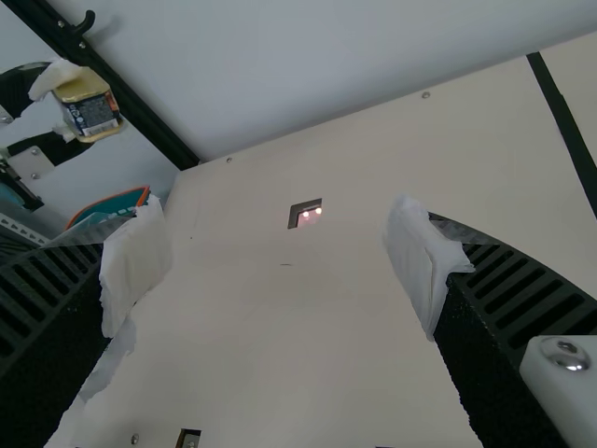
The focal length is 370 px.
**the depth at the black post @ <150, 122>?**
The camera is 0.827 m from the black post @ <150, 122>.

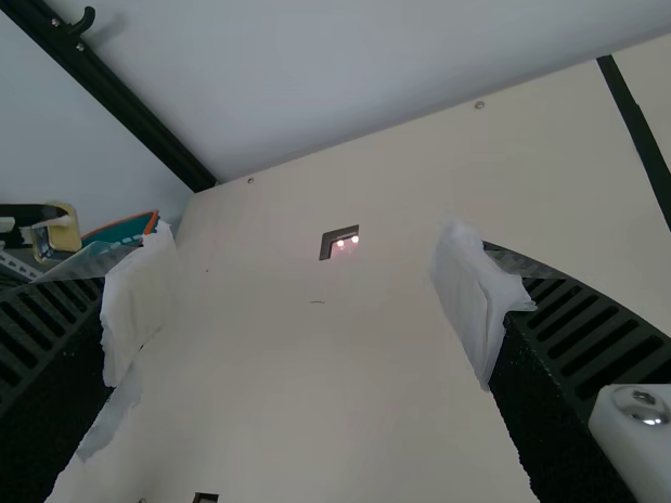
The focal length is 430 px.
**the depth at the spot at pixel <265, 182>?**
The camera is 0.811 m from the spot at pixel <265, 182>.

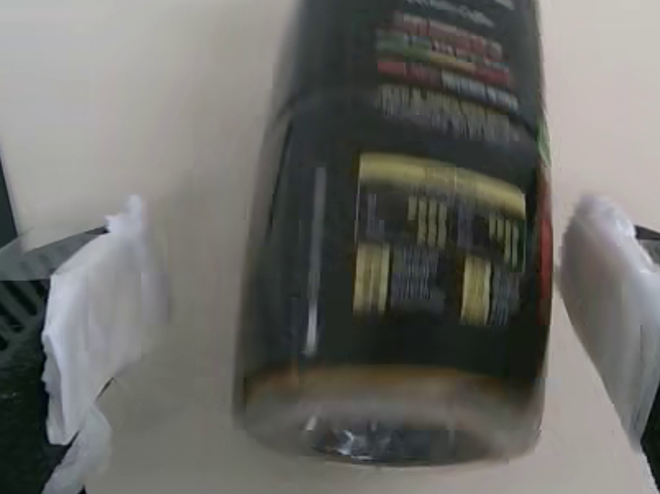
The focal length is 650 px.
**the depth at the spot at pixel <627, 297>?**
The camera is 0.089 m from the spot at pixel <627, 297>.

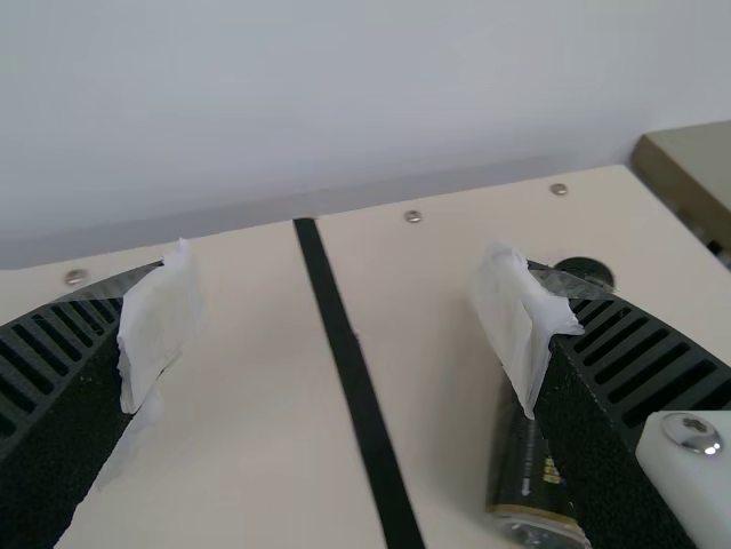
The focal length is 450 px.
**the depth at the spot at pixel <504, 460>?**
The camera is 0.224 m from the spot at pixel <504, 460>.

